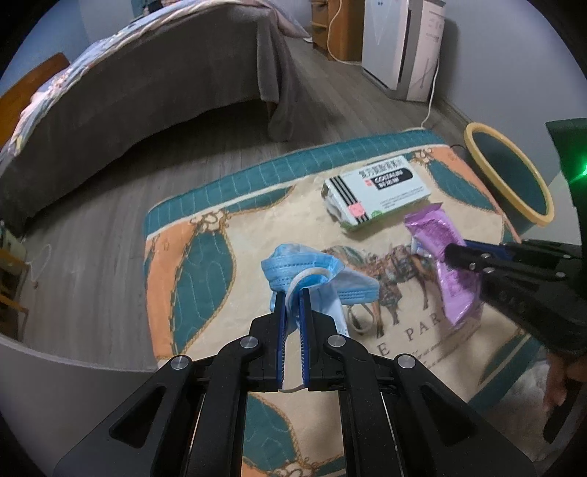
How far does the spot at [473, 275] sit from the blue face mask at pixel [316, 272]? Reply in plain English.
As the crow flies, the blue face mask at pixel [316, 272] to the spot at [473, 275] is 0.135 m.
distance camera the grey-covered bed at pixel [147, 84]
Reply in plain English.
Looking through the camera, the grey-covered bed at pixel [147, 84] is about 0.444 m away.
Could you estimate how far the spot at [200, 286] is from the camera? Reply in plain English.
The estimated depth of the spot at [200, 286] from the camera is 0.226 m.
